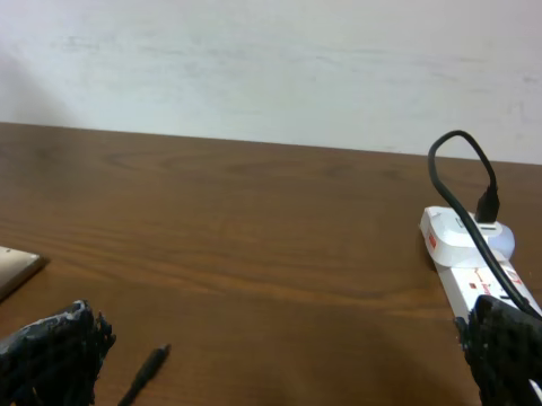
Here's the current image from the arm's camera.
farther from camera: pixel [305, 257] than pixel [466, 161]? Yes or no?
No
Depth ordering question: pixel [50, 267] in front of pixel [221, 169] relative to the camera? Yes or no?
Yes
Taking depth into account, what's the distance between pixel [221, 169] and pixel [164, 231] in centimetres? Digits only.
15.7
depth of pixel [22, 69]
In centimetres, please. Digits only.
61.1
How far away does pixel [489, 317] sit from the point where this was shot in centimetres? Digits only.
8.4
How far is pixel [164, 231] from me, looking through this camera in centimetres? Digits only.
40.6
